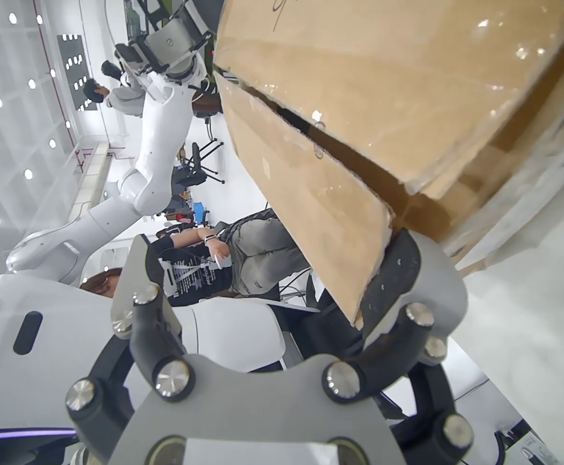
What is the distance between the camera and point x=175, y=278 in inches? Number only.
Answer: 40.2
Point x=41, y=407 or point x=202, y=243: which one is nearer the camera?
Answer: point x=41, y=407
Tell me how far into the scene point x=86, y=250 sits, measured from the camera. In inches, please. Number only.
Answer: 20.1
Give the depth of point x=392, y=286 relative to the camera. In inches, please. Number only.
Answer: 3.3
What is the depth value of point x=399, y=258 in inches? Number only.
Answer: 3.5
